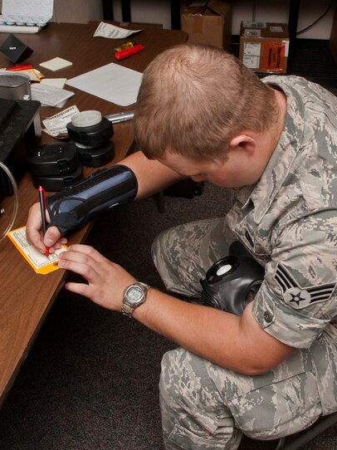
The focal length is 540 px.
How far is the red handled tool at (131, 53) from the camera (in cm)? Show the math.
Edge pixels: (114, 57), (143, 46)
Real size parallel to the image plane ≈ 10.9 cm
Size in the image = √((143 - 114)² + (57 - 46)²) = 31 px
Depth = focal length · real size / size in the image = 540 · 10.9 / 31 = 189.9 cm
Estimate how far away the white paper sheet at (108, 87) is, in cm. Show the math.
Edge pixels: (69, 78), (135, 102)
Real size parallel to the image plane ≈ 21.9 cm
Size in the image = √((135 - 69)² + (102 - 78)²) = 70 px
Depth = focal length · real size / size in the image = 540 · 21.9 / 70 = 168.9 cm
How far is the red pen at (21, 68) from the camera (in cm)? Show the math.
Edge pixels: (6, 69), (32, 66)
Real size parallel to the image plane ≈ 8.5 cm
Size in the image = √((32 - 6)² + (69 - 66)²) = 26 px
Depth = focal length · real size / size in the image = 540 · 8.5 / 26 = 176.5 cm
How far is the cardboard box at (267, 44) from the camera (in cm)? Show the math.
Edge pixels: (264, 22), (264, 73)
Real size parallel to the image plane ≈ 30.0 cm
Size in the image = 73 - 22 = 51 px
Depth = focal length · real size / size in the image = 540 · 30.0 / 51 = 317.6 cm
